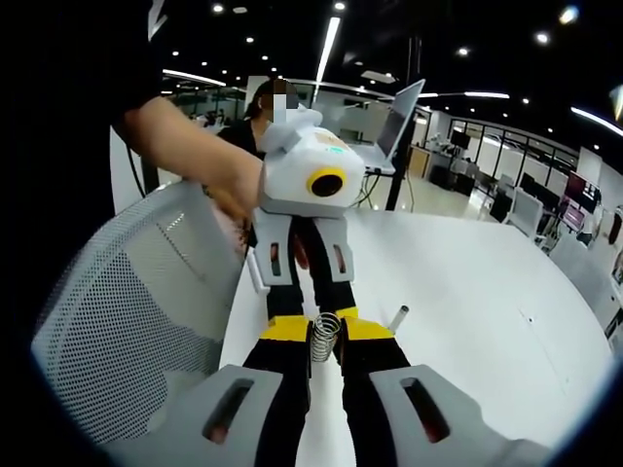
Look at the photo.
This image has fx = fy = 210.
Prompt: Which one's nearer, pixel (x=377, y=163) or pixel (x=329, y=320)?
Response: pixel (x=329, y=320)

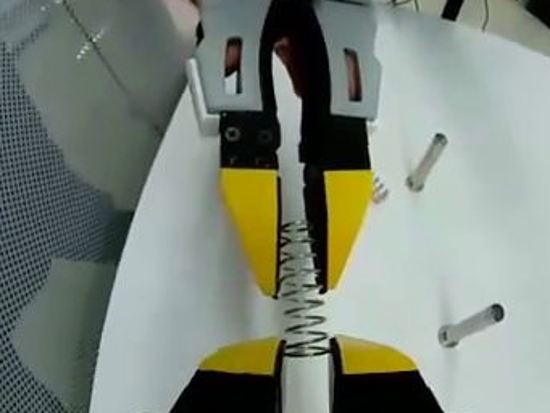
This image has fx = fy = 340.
Prompt: Which one's nearer, pixel (x=350, y=328) or pixel (x=373, y=81)?
Response: pixel (x=373, y=81)

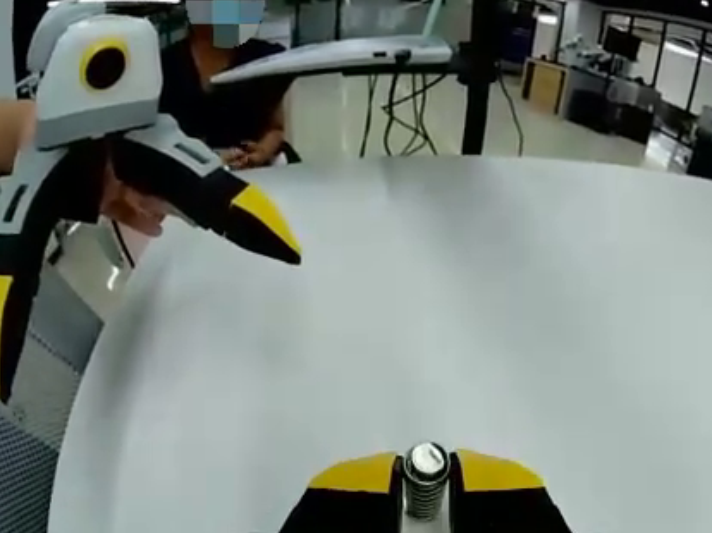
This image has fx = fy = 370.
Prompt: Which one's nearer, pixel (x=251, y=396) or pixel (x=343, y=492)?
Response: pixel (x=343, y=492)

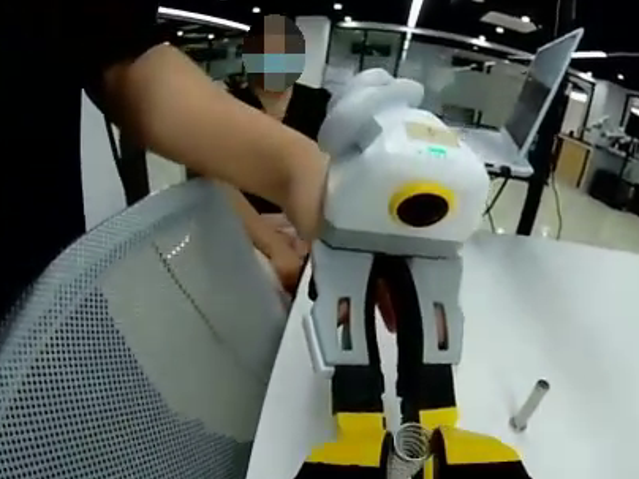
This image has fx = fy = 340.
Prompt: Which one's nearer, pixel (x=128, y=426) or pixel (x=587, y=206)?
Response: pixel (x=128, y=426)

